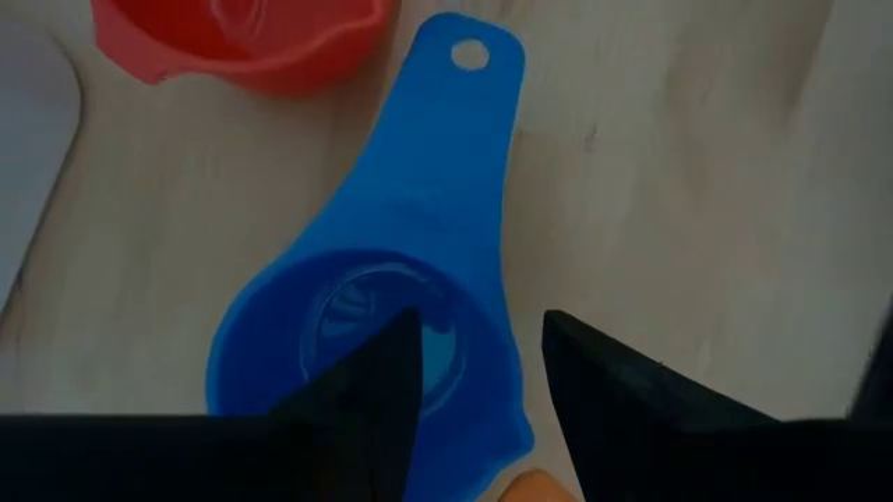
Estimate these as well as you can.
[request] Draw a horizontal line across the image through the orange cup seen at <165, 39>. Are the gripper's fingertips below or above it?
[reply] below
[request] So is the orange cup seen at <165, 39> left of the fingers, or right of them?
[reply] left
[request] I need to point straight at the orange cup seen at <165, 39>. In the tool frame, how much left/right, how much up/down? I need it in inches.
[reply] left: 3.1 inches; up: 2.7 inches
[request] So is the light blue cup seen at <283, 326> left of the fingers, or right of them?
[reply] left
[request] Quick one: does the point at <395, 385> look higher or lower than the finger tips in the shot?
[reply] lower
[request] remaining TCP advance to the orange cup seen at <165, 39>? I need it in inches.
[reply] about 0.9 inches
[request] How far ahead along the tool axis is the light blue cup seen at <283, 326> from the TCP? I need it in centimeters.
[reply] about 1.1 centimeters
